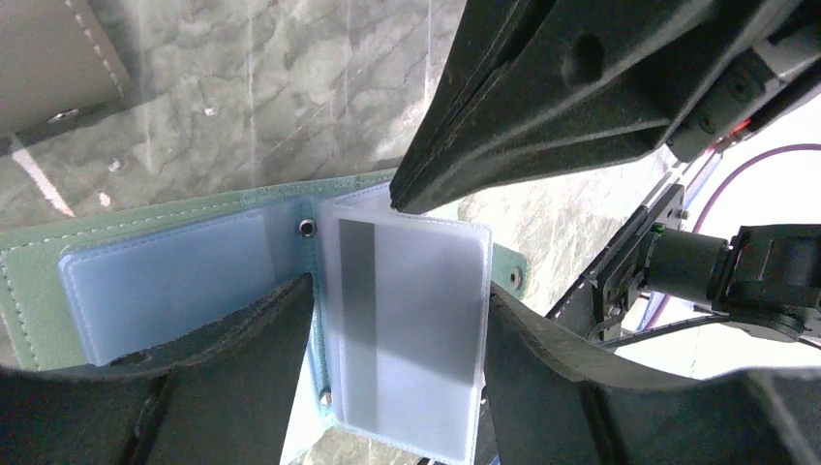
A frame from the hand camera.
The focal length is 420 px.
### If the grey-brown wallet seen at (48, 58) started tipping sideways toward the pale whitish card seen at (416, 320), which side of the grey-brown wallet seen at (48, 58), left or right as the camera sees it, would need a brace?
Right

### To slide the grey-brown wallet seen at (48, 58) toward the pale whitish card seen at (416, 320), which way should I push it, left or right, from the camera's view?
Right

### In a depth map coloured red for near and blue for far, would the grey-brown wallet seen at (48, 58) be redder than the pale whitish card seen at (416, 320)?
Yes

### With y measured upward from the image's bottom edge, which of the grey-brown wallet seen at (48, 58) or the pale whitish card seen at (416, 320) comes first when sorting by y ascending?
The pale whitish card

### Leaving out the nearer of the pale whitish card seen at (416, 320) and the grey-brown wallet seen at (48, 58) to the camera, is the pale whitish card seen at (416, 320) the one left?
Yes

